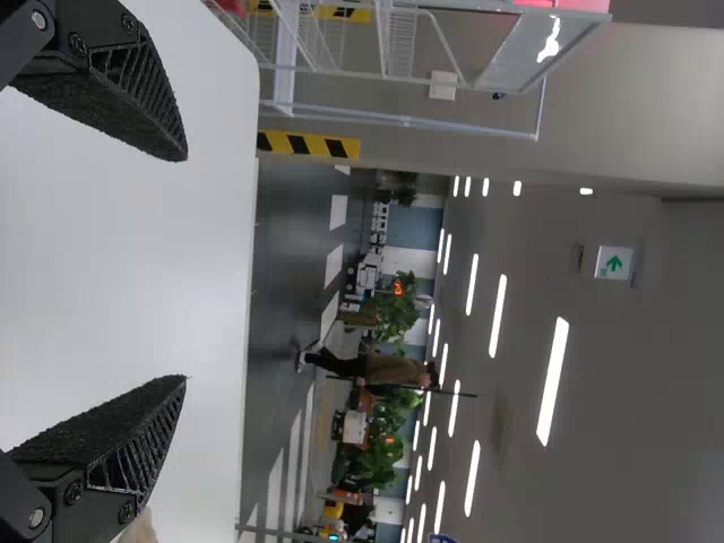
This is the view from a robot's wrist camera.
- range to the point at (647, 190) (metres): 2.378
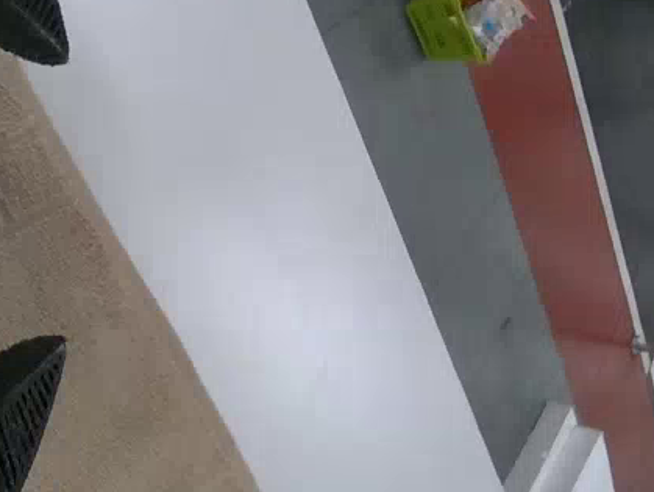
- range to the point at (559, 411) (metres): 2.493
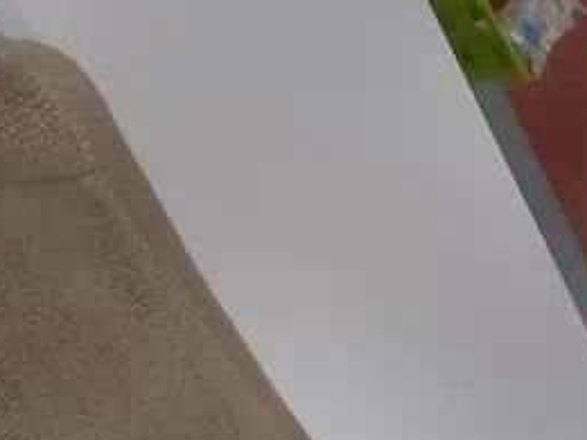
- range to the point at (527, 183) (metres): 2.153
